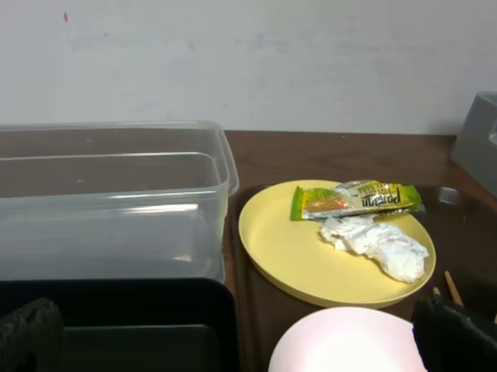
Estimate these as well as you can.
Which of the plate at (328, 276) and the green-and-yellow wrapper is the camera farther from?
green-and-yellow wrapper
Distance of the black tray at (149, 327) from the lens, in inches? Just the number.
11.0
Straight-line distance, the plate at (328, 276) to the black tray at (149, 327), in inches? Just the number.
6.3
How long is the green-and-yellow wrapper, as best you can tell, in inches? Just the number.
5.2
